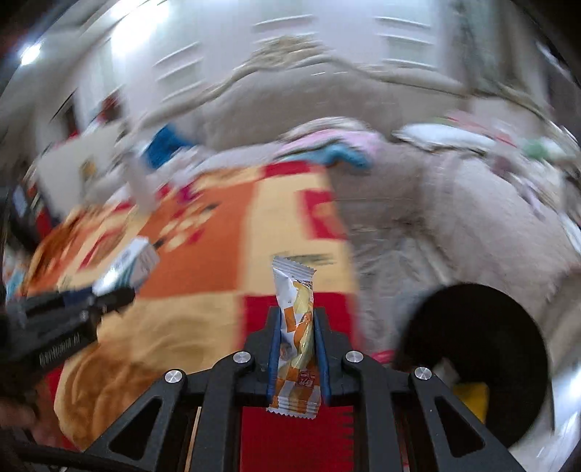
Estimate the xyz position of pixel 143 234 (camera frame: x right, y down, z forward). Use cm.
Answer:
(-29.5, -4.7, 37.2)

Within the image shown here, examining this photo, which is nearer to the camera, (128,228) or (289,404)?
(289,404)

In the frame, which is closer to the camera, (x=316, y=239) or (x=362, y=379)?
(x=362, y=379)

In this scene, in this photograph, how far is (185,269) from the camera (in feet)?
0.852

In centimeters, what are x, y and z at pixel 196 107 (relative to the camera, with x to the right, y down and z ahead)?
(-78.9, -125.0, 142.2)

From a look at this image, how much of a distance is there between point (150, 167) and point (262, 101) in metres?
1.041

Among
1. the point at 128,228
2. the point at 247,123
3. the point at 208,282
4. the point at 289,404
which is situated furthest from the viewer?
the point at 247,123

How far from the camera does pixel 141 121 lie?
1.486m

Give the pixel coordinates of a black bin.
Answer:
[479, 359]

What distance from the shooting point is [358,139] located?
34.81 inches

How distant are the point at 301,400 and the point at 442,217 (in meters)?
1.020

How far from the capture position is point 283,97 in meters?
1.240

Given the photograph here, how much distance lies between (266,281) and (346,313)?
8.5 cm

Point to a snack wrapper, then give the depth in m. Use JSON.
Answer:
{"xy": [296, 334], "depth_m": 0.100}

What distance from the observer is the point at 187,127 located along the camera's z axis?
1490mm

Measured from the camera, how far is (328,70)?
3.698 feet

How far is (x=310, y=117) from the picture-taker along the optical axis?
1.308 m

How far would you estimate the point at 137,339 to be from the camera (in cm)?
18.3

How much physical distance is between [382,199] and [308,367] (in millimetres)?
1077
